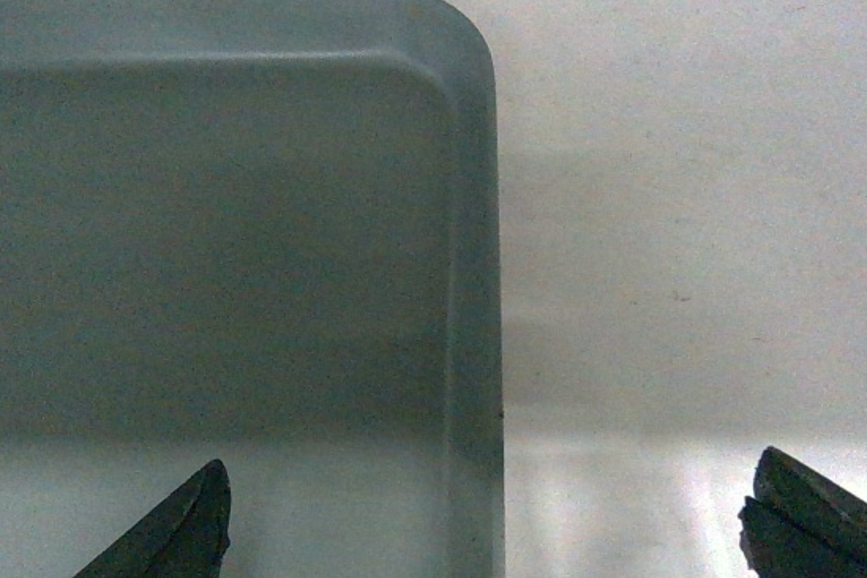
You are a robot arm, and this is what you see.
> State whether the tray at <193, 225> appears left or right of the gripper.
For the tray at <193, 225>, it's left.
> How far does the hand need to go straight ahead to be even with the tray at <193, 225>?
Estimated 6.6 centimeters.
